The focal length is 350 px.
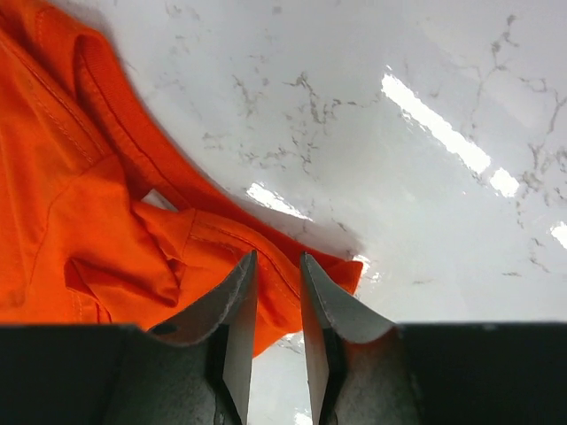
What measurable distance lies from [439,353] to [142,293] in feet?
0.661

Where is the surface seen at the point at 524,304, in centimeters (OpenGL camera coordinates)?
(13.3, -5.0, -18.8)

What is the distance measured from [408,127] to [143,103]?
13.0 cm

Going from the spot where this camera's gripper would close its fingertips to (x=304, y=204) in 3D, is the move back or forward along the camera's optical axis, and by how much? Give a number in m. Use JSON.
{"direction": "forward", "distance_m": 0.035}

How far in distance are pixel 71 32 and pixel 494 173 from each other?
0.668ft

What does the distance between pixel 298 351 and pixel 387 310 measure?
68 mm

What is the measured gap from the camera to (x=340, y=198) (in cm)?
17.9

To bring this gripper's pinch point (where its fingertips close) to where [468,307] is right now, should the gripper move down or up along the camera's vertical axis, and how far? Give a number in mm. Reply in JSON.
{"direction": "down", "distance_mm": 33}

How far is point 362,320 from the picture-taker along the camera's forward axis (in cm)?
7.8

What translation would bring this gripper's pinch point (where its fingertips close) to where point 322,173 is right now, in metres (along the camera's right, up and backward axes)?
(0.022, 0.041, -0.026)

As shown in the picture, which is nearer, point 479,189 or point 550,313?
point 479,189

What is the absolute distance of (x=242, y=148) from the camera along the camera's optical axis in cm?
17.6

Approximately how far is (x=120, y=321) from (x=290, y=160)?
14.5 centimetres

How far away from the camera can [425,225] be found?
17.8cm

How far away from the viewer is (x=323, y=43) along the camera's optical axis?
149 millimetres

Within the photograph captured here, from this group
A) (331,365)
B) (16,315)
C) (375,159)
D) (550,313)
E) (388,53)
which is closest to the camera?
(331,365)

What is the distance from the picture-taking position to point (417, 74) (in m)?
0.148

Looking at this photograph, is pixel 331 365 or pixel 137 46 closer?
pixel 331 365

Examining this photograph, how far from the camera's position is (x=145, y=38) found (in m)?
0.161

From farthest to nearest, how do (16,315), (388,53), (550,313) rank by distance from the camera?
(16,315)
(550,313)
(388,53)

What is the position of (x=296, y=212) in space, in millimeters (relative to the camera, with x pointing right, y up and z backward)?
(8, 0, -187)

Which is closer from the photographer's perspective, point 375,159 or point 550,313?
point 375,159

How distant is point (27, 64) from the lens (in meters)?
0.156

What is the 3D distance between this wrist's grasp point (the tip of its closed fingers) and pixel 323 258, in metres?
0.053

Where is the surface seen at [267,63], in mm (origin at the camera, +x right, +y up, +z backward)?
(-7, 68, -157)

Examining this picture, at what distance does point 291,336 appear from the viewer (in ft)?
0.744

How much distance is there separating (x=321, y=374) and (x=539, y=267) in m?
0.158
